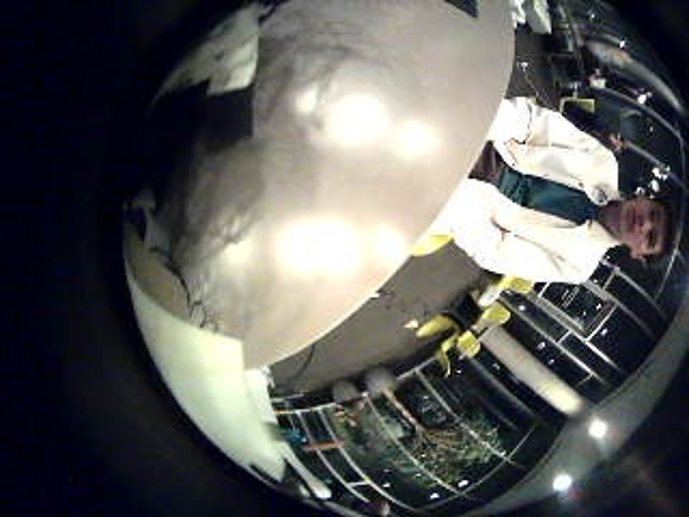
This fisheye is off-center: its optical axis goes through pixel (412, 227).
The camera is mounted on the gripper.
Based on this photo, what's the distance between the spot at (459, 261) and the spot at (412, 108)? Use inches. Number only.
76.4
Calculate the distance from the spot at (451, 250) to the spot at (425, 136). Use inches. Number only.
64.0
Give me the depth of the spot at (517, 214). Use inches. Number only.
15.6
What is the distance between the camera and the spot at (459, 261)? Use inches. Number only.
74.4
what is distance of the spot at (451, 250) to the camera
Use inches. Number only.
65.6
